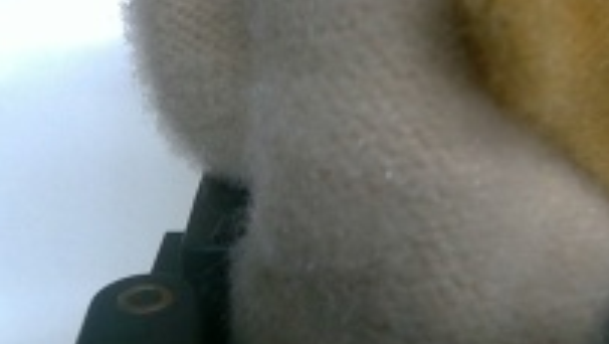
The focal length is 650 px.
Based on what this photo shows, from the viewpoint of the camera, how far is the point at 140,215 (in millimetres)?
245

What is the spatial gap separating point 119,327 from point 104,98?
0.621 ft

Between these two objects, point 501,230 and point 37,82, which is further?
point 37,82

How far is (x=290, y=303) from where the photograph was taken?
6.7 centimetres

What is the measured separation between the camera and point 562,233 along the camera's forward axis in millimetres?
64

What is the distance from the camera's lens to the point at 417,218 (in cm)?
6.1

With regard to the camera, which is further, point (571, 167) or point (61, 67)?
point (61, 67)

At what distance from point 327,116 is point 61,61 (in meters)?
0.208

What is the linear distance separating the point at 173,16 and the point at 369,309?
3.9cm

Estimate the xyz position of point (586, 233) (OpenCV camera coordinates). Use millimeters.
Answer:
(28, 6, 65)

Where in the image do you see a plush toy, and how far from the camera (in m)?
[414,300], 0.062 m

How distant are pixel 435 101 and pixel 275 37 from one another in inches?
0.67

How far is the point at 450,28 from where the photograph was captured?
0.063m

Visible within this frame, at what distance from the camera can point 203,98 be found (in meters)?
0.076

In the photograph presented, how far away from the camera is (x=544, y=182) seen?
0.208ft

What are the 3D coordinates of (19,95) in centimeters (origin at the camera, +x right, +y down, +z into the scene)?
(-10.5, -2.8, 24.1)

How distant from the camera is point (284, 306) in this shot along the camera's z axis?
68 millimetres
